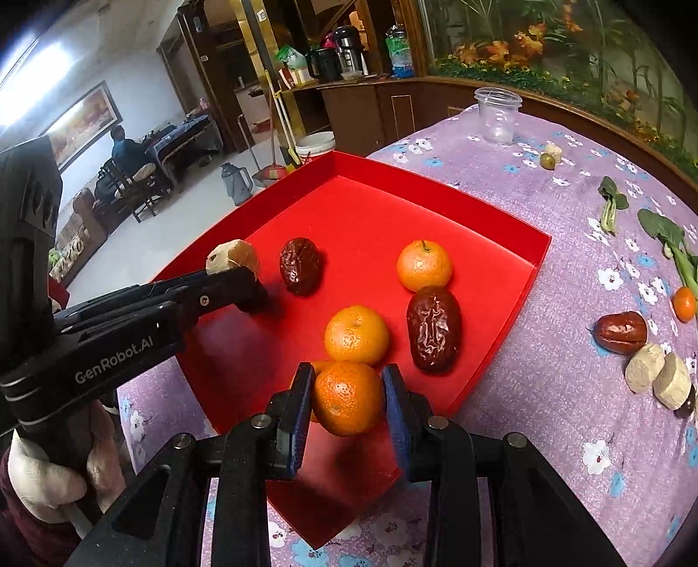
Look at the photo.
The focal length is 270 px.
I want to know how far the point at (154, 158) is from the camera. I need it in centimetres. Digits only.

226.9

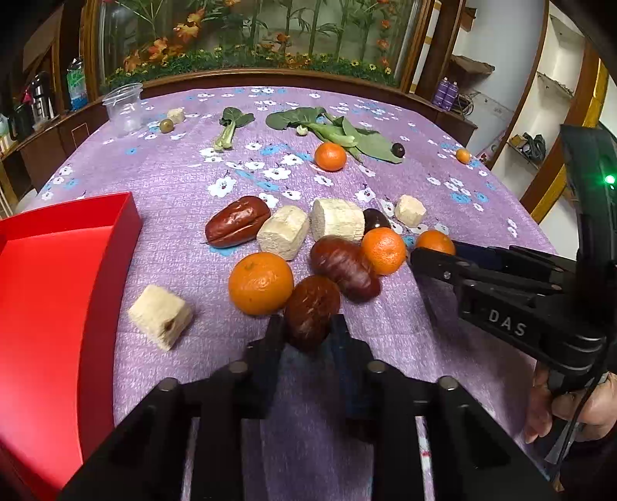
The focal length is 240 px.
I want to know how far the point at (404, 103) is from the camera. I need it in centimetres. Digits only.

112.6

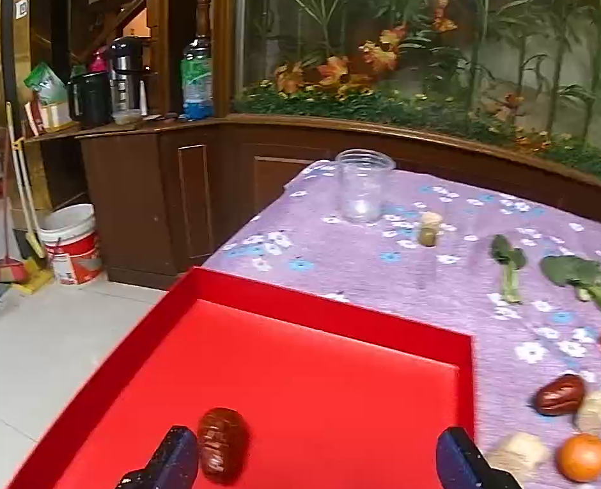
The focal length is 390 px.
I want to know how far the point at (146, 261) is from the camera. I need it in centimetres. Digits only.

163.8

